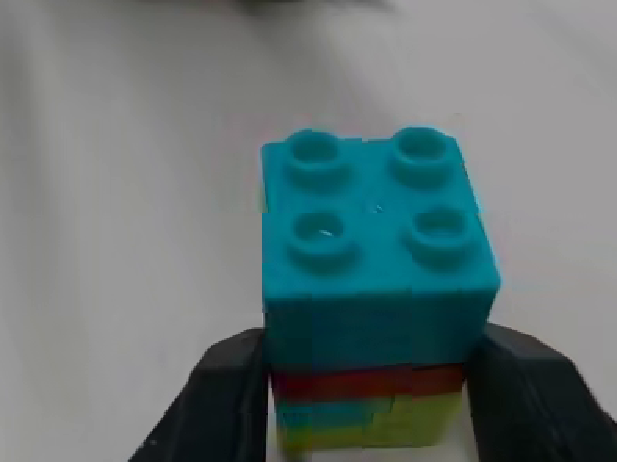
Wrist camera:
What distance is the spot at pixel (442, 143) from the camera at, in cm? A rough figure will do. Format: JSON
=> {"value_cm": 9}
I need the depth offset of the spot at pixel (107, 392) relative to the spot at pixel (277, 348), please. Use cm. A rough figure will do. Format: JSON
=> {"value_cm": 3}
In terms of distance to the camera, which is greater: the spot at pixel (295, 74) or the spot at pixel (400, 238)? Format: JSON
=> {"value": "spot at pixel (295, 74)"}
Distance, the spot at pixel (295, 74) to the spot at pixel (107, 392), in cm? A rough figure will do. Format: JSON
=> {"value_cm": 12}
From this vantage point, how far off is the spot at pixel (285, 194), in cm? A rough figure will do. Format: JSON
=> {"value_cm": 9}
